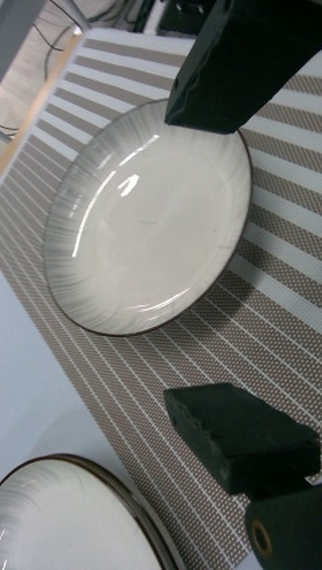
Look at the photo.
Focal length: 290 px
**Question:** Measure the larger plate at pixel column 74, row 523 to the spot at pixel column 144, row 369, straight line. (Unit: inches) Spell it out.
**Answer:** four inches

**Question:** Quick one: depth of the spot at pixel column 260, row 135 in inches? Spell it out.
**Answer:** eight inches

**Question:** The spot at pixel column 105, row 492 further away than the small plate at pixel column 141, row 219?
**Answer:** no

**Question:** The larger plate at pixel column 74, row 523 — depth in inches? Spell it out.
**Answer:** eight inches

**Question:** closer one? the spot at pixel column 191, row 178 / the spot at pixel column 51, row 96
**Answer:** the spot at pixel column 191, row 178

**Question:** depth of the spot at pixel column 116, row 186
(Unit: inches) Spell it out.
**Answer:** ten inches

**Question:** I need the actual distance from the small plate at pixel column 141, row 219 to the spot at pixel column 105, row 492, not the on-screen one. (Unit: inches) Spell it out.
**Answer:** eight inches

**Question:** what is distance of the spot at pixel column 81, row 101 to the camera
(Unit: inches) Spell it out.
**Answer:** thirteen inches

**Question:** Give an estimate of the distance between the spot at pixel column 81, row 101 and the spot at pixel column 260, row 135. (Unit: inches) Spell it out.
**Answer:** nine inches

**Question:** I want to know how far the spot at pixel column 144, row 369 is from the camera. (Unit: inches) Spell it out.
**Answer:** eight inches

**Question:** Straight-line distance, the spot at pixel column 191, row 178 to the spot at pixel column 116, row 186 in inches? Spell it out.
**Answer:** three inches

